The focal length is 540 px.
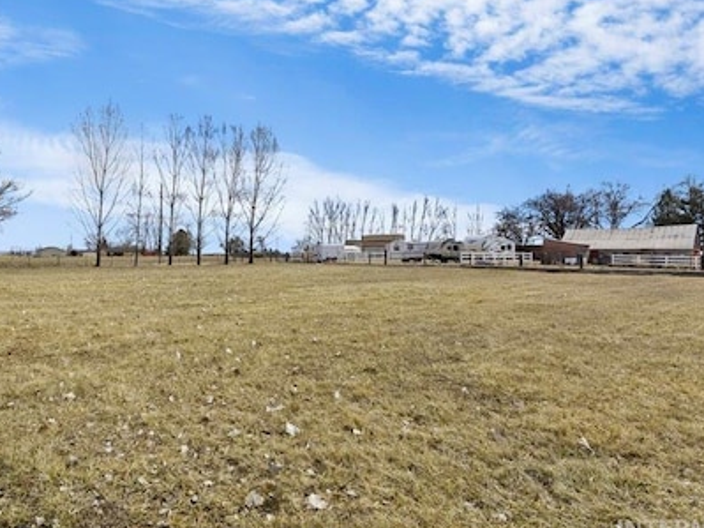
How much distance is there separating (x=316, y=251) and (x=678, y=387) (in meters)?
50.0

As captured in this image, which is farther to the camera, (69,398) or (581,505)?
(69,398)

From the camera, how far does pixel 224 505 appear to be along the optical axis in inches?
144

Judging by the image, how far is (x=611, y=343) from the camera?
9369 mm

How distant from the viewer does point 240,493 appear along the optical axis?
384 centimetres

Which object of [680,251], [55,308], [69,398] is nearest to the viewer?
[69,398]

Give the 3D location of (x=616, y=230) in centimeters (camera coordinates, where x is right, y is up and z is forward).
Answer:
(2785, 368, 6291)

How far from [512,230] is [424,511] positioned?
255ft

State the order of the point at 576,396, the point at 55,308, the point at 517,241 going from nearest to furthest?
the point at 576,396 < the point at 55,308 < the point at 517,241

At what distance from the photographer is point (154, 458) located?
429 cm

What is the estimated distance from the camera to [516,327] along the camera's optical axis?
10410 mm

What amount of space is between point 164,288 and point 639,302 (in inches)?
518

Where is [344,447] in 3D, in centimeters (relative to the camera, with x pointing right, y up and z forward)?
(-9, -159, 473)

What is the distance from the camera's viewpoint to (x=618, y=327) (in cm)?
1088

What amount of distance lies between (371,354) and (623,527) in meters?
4.29

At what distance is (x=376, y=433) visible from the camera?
5.11m

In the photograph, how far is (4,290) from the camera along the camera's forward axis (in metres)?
14.1

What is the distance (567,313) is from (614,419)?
7.05 m

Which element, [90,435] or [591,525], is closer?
[591,525]

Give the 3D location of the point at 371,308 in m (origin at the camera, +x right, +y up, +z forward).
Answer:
(0.35, -0.99, 12.25)

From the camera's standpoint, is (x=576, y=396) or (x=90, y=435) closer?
(x=90, y=435)

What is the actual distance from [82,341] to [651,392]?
25.3ft

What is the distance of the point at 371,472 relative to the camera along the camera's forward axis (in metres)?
4.33
